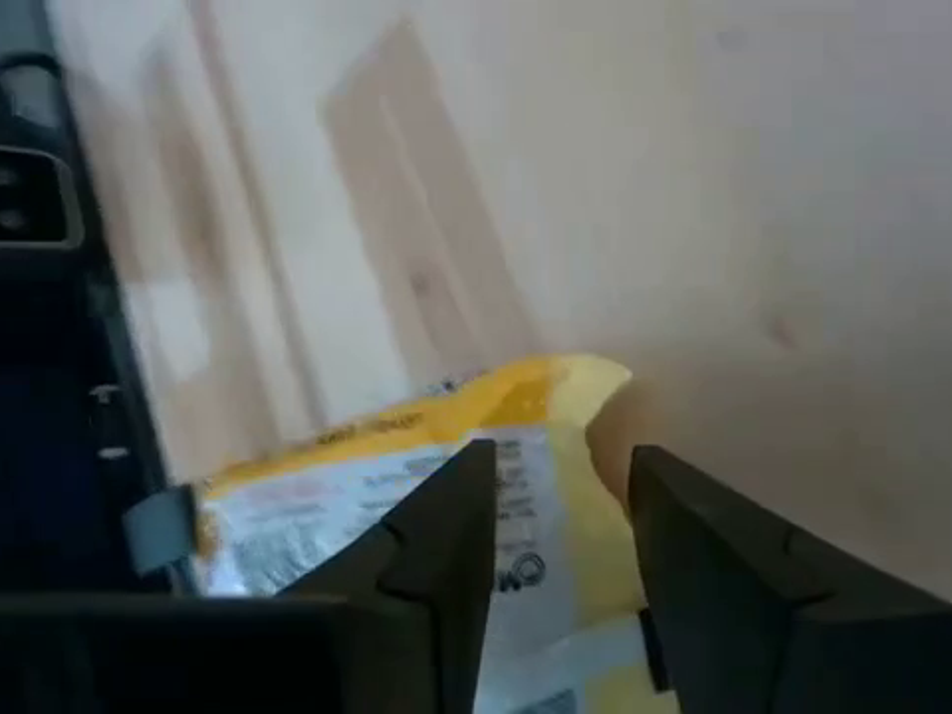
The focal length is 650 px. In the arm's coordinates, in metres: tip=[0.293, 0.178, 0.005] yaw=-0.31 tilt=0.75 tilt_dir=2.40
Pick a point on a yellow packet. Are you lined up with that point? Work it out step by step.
Yellow packet: at (588, 597)
Going straight down, the gripper lands at: (567, 470)
Gap right in the image ≈ 0.004 m
Gap up in the image ≈ -0.022 m
Image right, in the arm's axes = (cos(yaw), sin(yaw)) = (cos(-0.31), sin(-0.31)) = (0.952, -0.305)
Image up, in the arm's axes = (-sin(yaw), cos(yaw)) = (0.305, 0.952)
Move = gap right × image right + gap up × image up = 0.004 × (0.952, -0.305) + (-0.022) × (0.305, 0.952) = (-0.003, -0.022) m
Target = tip + move = (0.293, 0.178) + (-0.003, -0.022) = (0.290, 0.156) m
Distance to move = √((-0.003)² + (-0.022)²) = 0.022 m
Lined up (within 0.02 m)? 0.022 ≥ 0.02, so no
